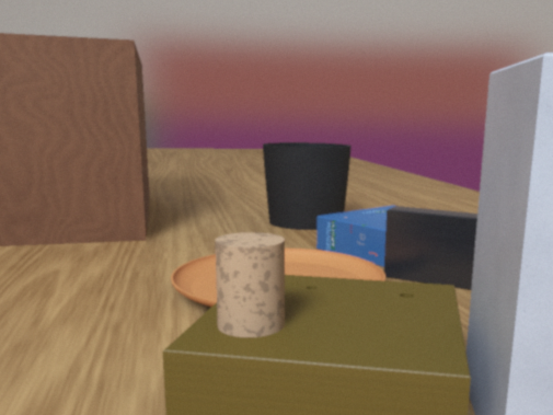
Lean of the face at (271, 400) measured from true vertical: 0°
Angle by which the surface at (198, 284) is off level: 2°
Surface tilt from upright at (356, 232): 0°
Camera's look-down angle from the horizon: 9°
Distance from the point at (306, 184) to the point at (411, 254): 0.195 m
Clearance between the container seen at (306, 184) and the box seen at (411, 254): 0.162 m
